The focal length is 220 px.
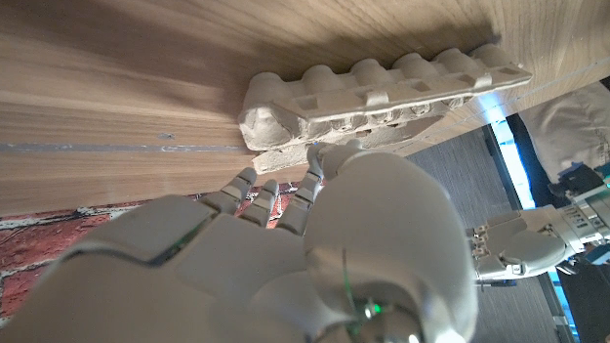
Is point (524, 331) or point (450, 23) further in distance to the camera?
point (524, 331)

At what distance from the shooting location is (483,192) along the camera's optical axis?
5.258ft

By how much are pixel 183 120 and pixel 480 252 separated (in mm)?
425

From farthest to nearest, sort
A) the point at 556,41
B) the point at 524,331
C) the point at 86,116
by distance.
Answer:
the point at 524,331
the point at 556,41
the point at 86,116

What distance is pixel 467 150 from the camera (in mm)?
1648

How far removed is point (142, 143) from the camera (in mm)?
246

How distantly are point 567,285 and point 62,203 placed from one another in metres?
2.30

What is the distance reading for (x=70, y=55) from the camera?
133 millimetres

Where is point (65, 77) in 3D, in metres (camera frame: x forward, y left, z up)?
(0.146, 0.154, 0.056)

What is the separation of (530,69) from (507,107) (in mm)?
252

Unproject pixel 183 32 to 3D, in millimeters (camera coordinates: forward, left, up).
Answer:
(137, 75, 78)

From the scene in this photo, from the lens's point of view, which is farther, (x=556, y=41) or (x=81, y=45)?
(x=556, y=41)

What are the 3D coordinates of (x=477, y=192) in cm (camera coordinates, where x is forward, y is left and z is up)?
(161.5, -131.8, -15.3)

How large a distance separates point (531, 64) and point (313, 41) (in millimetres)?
384

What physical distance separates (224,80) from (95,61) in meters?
0.08

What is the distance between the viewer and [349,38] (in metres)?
0.18

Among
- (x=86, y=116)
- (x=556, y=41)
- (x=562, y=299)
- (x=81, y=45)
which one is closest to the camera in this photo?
(x=81, y=45)

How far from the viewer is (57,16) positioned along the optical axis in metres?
0.11

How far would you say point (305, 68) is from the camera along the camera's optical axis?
0.655 ft

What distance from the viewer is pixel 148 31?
13.2 cm

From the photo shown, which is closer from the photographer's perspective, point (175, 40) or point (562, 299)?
point (175, 40)

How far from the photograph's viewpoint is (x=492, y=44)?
0.23m

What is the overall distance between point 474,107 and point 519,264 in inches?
12.61
